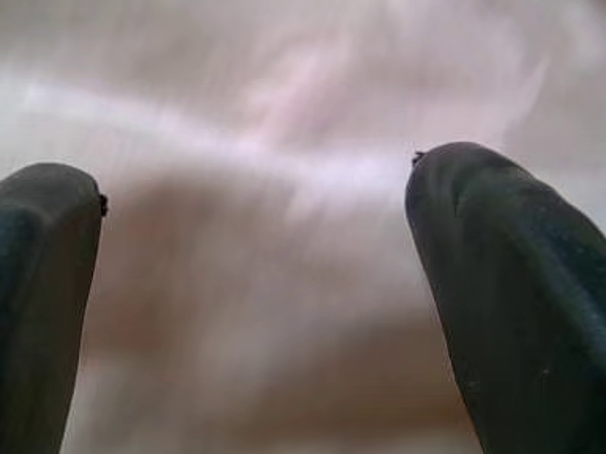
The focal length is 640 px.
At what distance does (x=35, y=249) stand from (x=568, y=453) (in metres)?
0.057

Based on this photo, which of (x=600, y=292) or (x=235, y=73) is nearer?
(x=600, y=292)

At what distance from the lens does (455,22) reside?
0.130m

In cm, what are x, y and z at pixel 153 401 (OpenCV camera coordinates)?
(-2.8, 3.2, 11.4)

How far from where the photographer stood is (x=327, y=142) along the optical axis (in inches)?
4.77

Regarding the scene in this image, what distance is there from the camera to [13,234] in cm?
6.4

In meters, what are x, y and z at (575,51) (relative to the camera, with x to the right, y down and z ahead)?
(0.055, -0.036, 0.134)

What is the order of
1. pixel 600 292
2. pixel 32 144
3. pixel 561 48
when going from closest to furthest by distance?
pixel 600 292 → pixel 32 144 → pixel 561 48

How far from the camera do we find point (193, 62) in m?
0.118

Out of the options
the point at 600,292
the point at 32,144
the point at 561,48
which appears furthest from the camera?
the point at 561,48

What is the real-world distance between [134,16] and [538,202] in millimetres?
78

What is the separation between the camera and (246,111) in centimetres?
12.0

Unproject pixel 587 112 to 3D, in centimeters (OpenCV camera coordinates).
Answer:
(5.7, -2.3, 13.4)

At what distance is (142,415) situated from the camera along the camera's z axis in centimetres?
11.4

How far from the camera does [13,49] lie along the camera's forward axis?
10.8 cm

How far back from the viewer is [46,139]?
0.109 meters

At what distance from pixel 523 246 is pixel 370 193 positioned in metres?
0.052

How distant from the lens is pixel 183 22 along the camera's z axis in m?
0.117

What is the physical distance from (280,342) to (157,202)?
0.034 meters

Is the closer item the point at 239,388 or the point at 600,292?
the point at 600,292

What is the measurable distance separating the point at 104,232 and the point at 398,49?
67 millimetres

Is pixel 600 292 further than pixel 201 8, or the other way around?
pixel 201 8
